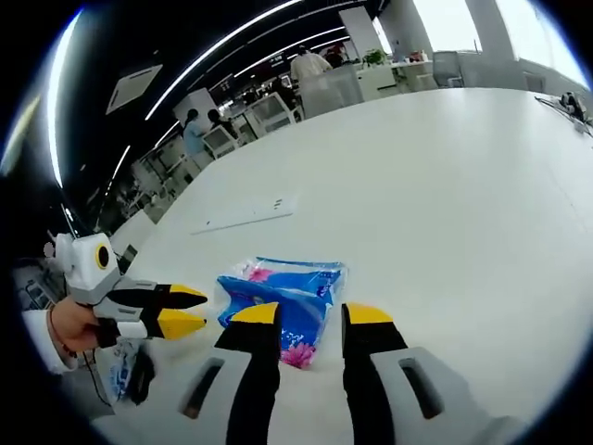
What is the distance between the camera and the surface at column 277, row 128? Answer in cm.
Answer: 229.9cm or so.
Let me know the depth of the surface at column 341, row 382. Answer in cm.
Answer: That's 11.2cm.
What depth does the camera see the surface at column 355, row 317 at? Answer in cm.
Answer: 8.8cm from the camera.
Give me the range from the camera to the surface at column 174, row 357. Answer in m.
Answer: It's 0.174m away.
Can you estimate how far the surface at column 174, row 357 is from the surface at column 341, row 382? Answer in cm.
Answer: Somewhere around 23.6cm.
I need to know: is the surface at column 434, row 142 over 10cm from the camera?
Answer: yep
